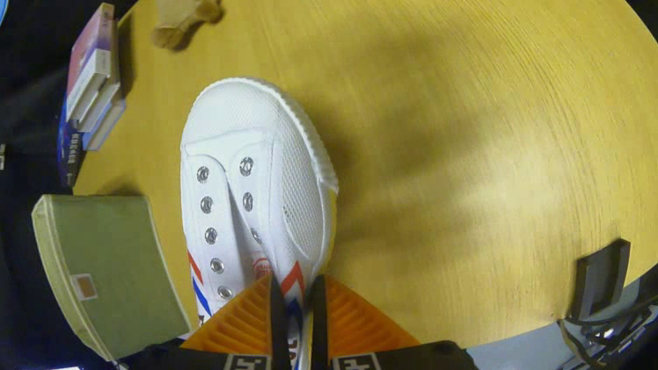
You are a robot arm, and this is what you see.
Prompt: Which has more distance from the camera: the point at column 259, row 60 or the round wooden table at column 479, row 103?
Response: point at column 259, row 60

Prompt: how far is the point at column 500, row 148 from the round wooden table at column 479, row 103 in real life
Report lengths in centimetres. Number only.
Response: 3

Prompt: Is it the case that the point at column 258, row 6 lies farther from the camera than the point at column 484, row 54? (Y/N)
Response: Y

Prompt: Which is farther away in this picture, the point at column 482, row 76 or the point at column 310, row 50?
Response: point at column 310, row 50

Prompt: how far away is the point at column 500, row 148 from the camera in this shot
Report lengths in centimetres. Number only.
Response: 15

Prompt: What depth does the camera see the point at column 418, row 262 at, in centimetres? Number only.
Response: 18

